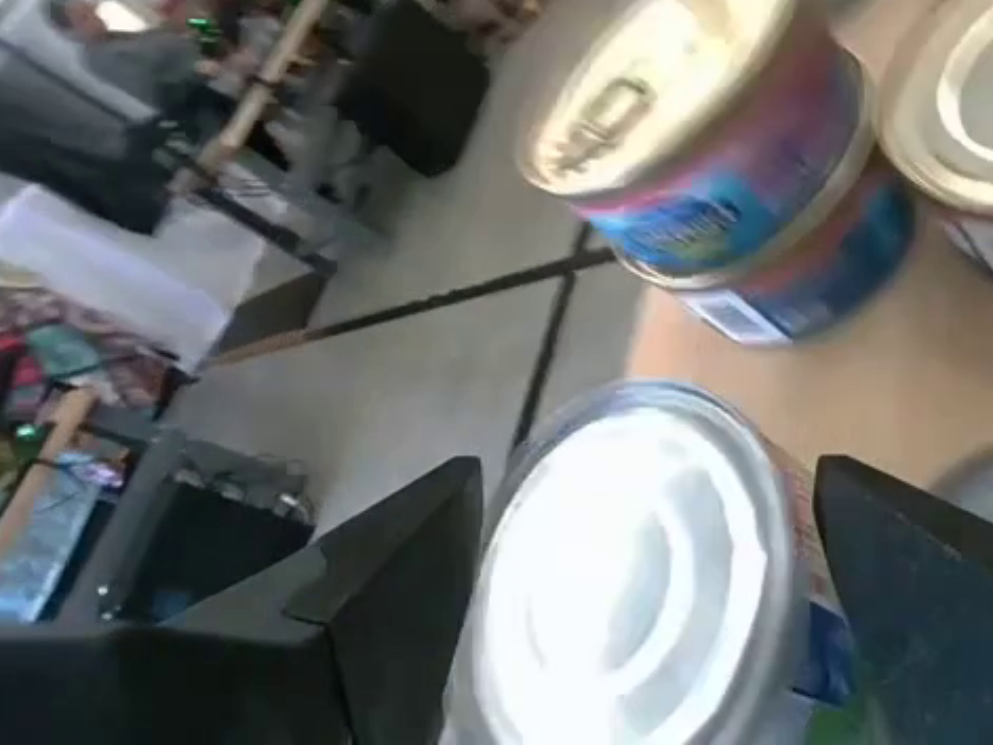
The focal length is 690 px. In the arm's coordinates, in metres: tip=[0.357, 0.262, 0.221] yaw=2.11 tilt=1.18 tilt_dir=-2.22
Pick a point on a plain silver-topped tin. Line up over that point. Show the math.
Plain silver-topped tin: at (641, 545)
Where the gripper would land: (721, 526)
Gap right in the image: about -0.016 m
Gap up in the image: about 0.001 m
Image right, in the arm's axes = (cos(yaw), sin(yaw)) = (cos(2.11), sin(2.11)) = (-0.513, 0.858)
Image up, in the arm's axes = (-sin(yaw), cos(yaw)) = (-0.858, -0.513)
Move = gap right * image right + gap up * image up = -0.016 * (-0.513, 0.858) + 0.001 * (-0.858, -0.513) = (0.007, -0.014) m
Goal = tip + move = (0.357, 0.262) + (0.007, -0.014) = (0.364, 0.248) m
Distance to move = sqrt(0.007^2 + (-0.014)^2) = 0.016 m
Lined up to begin with (within 0.02 m)? 0.016 < 0.02, so yes
